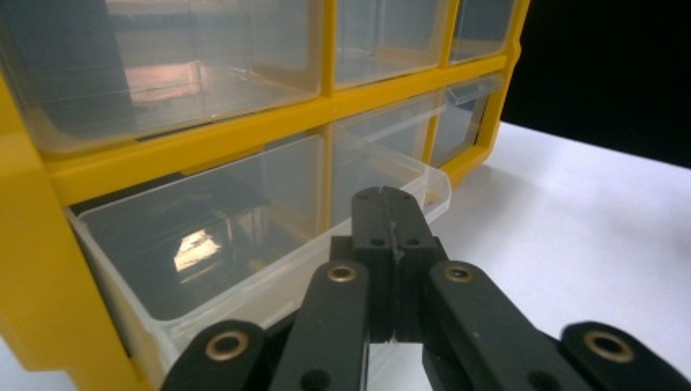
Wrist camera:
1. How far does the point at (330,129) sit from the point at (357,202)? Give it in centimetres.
Around 8.3 cm
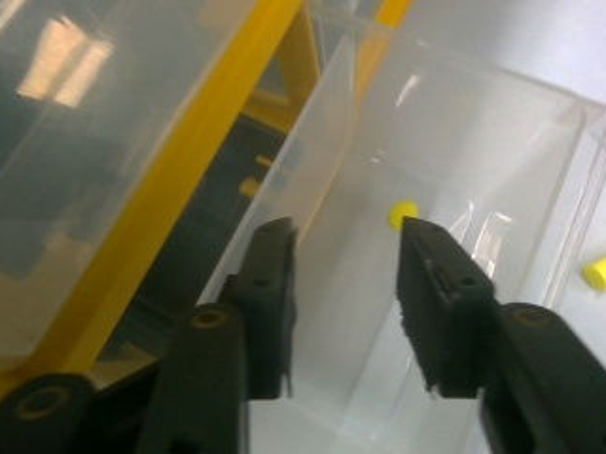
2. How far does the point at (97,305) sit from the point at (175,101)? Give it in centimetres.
Around 4.8 cm
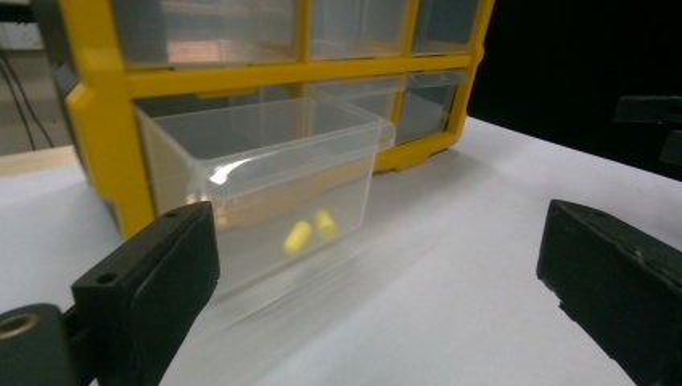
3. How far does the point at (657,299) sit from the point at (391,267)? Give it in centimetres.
Around 19.4 cm
